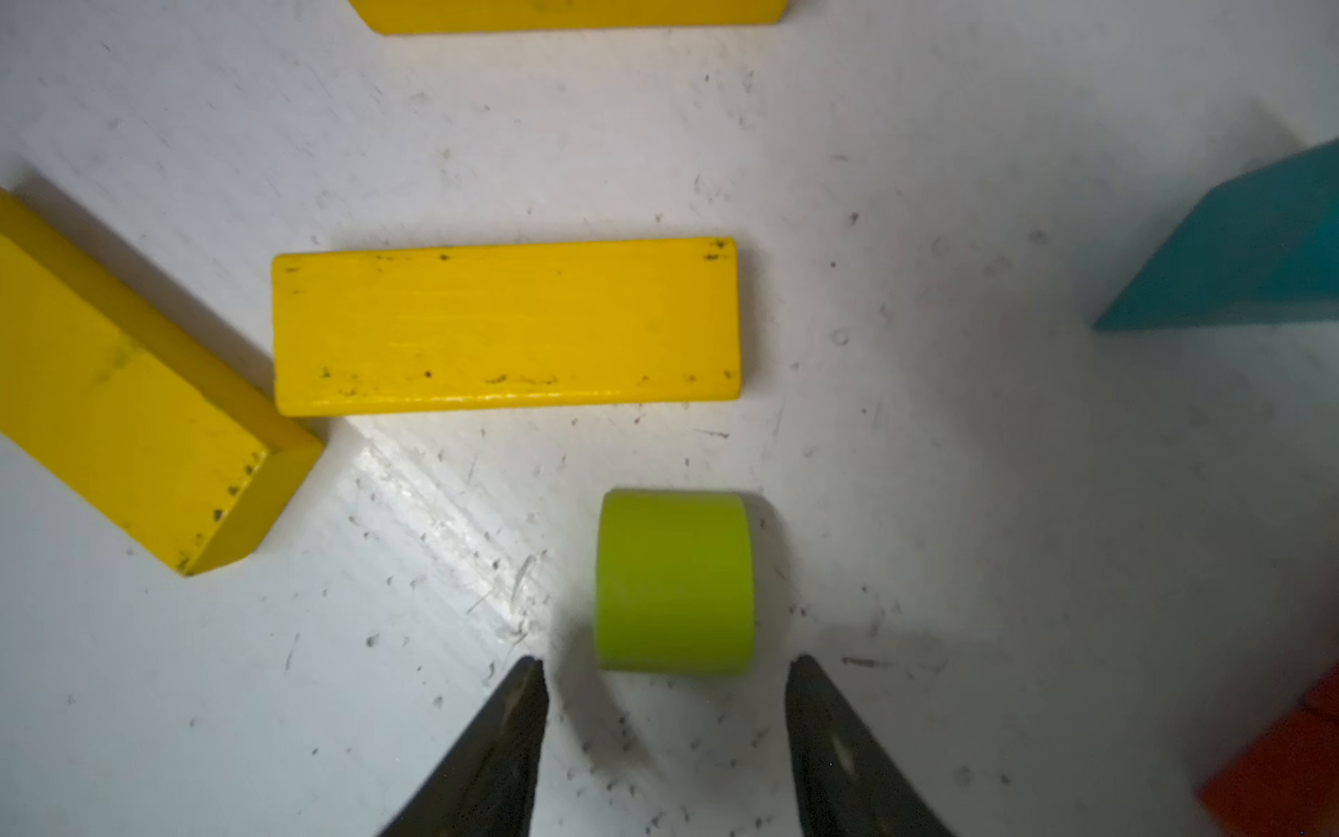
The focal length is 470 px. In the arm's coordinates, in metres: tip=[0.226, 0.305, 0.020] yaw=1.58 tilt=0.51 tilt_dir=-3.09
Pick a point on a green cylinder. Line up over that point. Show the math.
Green cylinder: at (676, 556)
Going straight down, the gripper lands at: (669, 661)
Gap right in the image ≈ 0.001 m
Gap up in the image ≈ 0.026 m
Image right, in the arm's axes = (cos(yaw), sin(yaw)) = (cos(1.58), sin(1.58)) = (-0.009, 1.000)
Image up, in the arm's axes = (-sin(yaw), cos(yaw)) = (-1.000, -0.009)
Move = gap right × image right + gap up × image up = 0.001 × (-0.009, 1.000) + 0.026 × (-1.000, -0.009) = (-0.026, 0.001) m
Goal = tip + move = (0.226, 0.305) + (-0.026, 0.001) = (0.200, 0.306) m
Length of the move = √((-0.026)² + 0.001²) = 0.026 m
Already lined up (within 0.02 m)? 0.026 ≥ 0.02, so no
